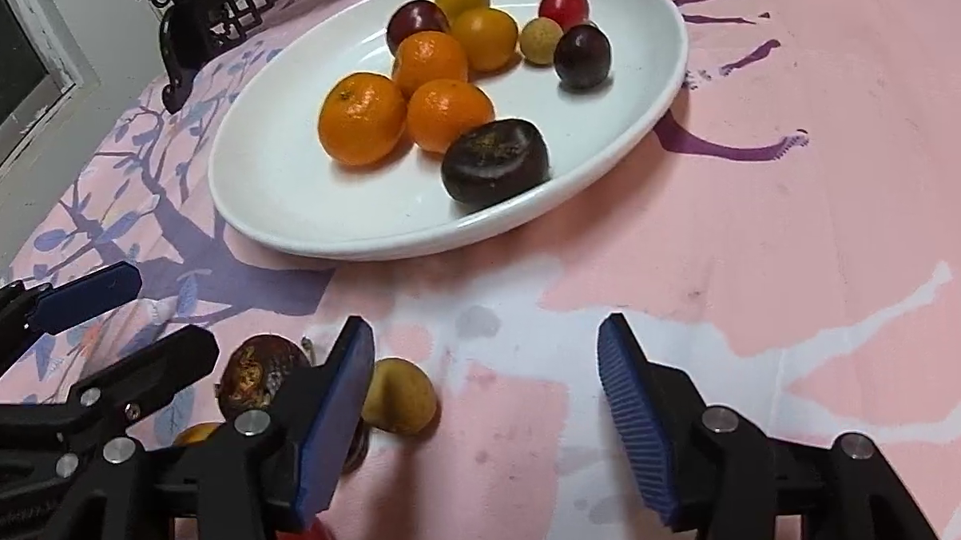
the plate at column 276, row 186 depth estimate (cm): 23.9
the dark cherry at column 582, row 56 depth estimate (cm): 21.6
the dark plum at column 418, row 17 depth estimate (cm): 26.7
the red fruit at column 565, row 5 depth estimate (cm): 25.7
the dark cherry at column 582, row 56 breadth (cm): 2.7
